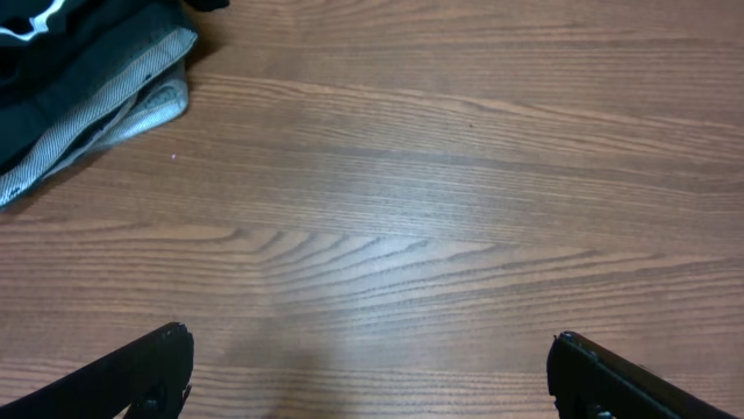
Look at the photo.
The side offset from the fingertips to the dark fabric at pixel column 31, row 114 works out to 25.8 centimeters left.
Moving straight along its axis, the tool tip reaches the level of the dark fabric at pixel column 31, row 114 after 21.4 centimeters.
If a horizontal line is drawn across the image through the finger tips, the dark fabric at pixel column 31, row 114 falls above it.
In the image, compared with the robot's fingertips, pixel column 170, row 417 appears lower.
